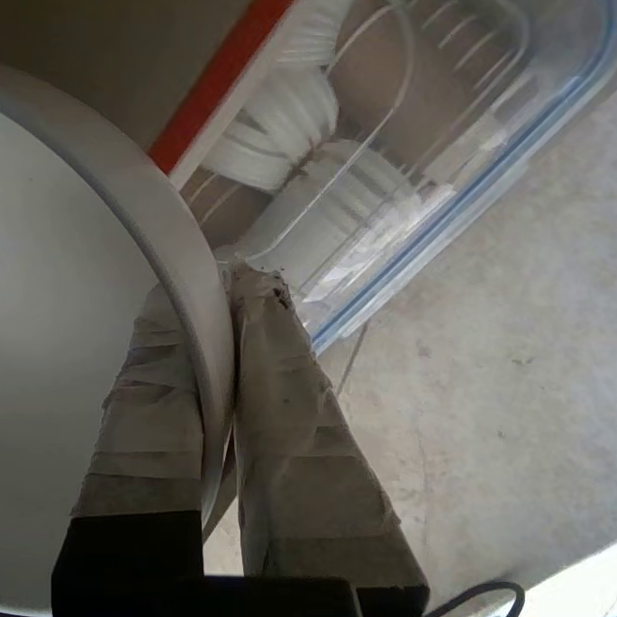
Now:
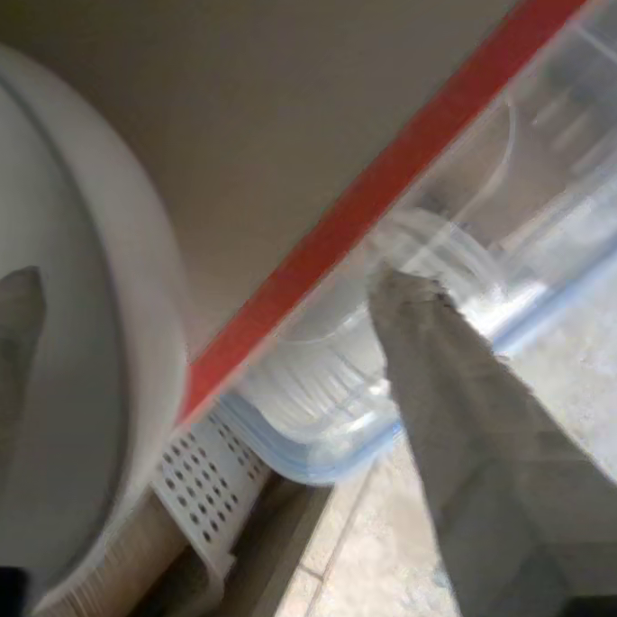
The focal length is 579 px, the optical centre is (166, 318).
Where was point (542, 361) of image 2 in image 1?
[484, 295]
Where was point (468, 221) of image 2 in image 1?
[378, 140]
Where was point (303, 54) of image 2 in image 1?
out of view
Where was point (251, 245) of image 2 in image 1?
[136, 119]
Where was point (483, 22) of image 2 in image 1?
out of view
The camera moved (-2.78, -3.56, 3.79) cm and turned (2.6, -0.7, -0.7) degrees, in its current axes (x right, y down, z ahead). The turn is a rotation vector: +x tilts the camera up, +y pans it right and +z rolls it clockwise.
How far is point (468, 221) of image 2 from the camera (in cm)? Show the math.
Match in image 1: (378, 140)
Lens distortion: small
Without the rotation = (378, 140) rotated by (-2.6, 0.7, 0.7) degrees = (385, 170)
Disparity in x = 385 - 468 = -83 px
Pixels from centre = 385 - 166 = 219 px
Depth = (focal length * move right - pixels from centre * move ahead) / disparity = (579 * (-2.78) - 219 * 3.79) / (-83) = (-1609.62 - 830.01) / (-83) = -2439.63 / (-83) = 29.4 cm
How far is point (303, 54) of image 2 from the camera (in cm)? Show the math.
Match in image 1: out of view, so can't triangulate
Depth by eye ≈ 13.0 cm
